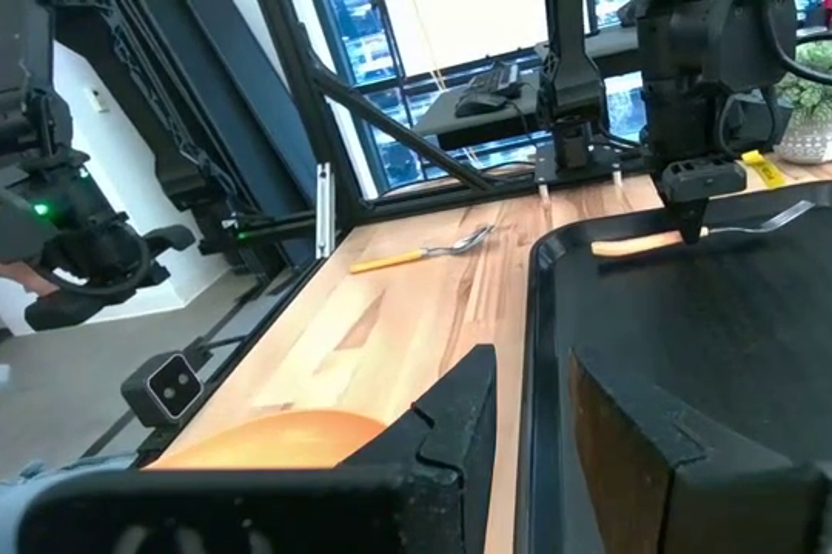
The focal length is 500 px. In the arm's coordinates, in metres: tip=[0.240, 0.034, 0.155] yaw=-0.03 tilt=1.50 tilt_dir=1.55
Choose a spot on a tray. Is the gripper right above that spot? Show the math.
Tray: at (794, 328)
Spot straight below the gripper: below the picture
Gap right in the picture ≈ 0.180 m
Gap up in the picture ≈ 0.221 m
Picture right, in the arm's axes = (cos(yaw), sin(yaw)) = (cos(-0.03), sin(-0.03)) = (1.000, -0.030)
Picture up, in the arm's axes = (-sin(yaw), cos(yaw)) = (0.030, 1.000)
Move = gap right · picture right + gap up · picture up = 0.180 · (1.000, -0.030) + 0.221 · (0.030, 1.000) = (0.187, 0.216) m
Target = tip + move = (0.240, 0.034) + (0.187, 0.216) = (0.427, 0.250) m
Length of the move = √(0.187² + 0.216²) = 0.286 m
Lined up (within 0.02 m)? 0.286 ≥ 0.02, so no
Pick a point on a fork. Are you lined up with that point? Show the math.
Fork: at (612, 248)
Spot straight below the gripper: below the picture
Gap right in the picture ≈ 0.086 m
Gap up in the picture ≈ 0.386 m
Picture right, in the arm's axes = (cos(yaw), sin(yaw)) = (cos(-0.03), sin(-0.03)) = (1.000, -0.030)
Picture up, in the arm's axes = (-sin(yaw), cos(yaw)) = (0.030, 1.000)
Move = gap right · picture right + gap up · picture up = 0.086 · (1.000, -0.030) + 0.386 · (0.030, 1.000) = (0.098, 0.383) m
Target = tip + move = (0.240, 0.034) + (0.098, 0.383) = (0.338, 0.417) m
Length of the move = √(0.098² + 0.383²) = 0.395 m
Lined up (within 0.02 m)? 0.395 ≥ 0.02, so no
